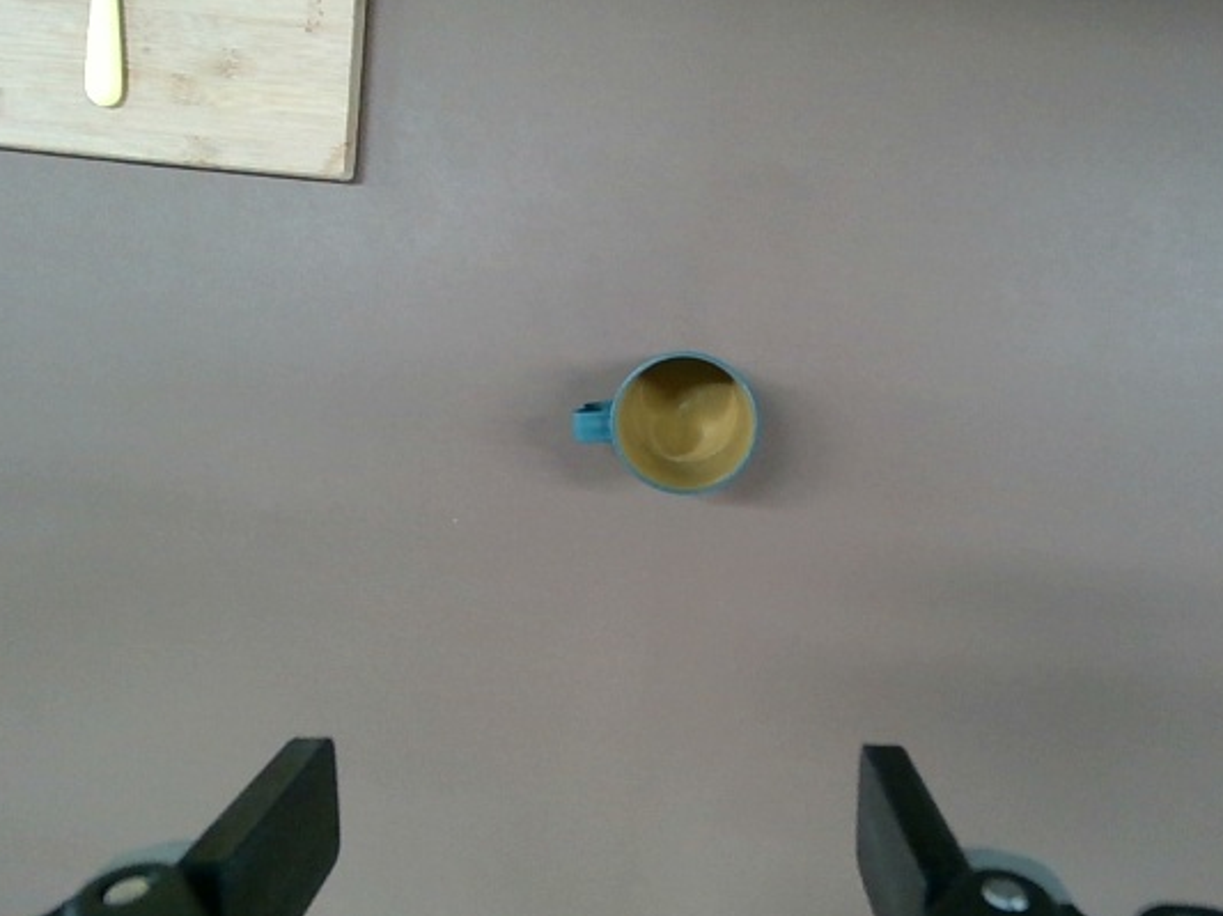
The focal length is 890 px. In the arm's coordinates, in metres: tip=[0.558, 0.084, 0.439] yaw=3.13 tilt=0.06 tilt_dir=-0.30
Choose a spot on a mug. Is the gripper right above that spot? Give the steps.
Mug: pixel (678, 423)
Where the gripper would land: (680, 463)
Error right in the picture ≈ -0.001 m
Error up in the picture ≈ 0.027 m
Picture right, in the arm's axes = (cos(yaw), sin(yaw)) = (cos(3.13), sin(3.13)) = (-1.000, 0.012)
Picture up, in the arm's axes = (-sin(yaw), cos(yaw)) = (-0.012, -1.000)
Move = error right * picture right + error up * picture up = -0.001 * (-1.000, 0.012) + 0.027 * (-0.012, -1.000) = (0.001, -0.027) m
Goal = tip + move = (0.558, 0.084) + (0.001, -0.027) = (0.559, 0.057) m
Length of the move = sqrt(0.001^2 + (-0.027)^2) = 0.027 m
Lined up (within 0.02 m)? 0.027 >= 0.02, so no
